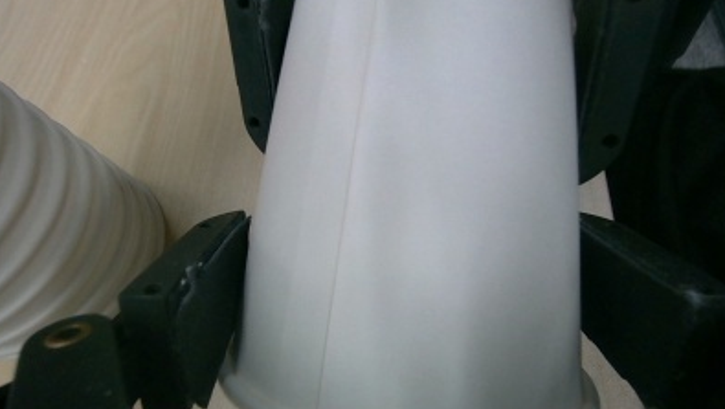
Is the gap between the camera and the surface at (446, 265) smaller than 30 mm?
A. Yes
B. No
B
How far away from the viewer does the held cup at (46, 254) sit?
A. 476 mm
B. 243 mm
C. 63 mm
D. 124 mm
D
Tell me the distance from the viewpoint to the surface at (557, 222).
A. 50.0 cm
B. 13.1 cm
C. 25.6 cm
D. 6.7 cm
D
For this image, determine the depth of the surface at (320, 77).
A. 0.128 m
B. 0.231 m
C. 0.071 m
C
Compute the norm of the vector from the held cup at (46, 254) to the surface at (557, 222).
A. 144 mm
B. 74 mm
A
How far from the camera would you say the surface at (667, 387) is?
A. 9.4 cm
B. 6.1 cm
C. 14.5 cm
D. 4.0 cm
B
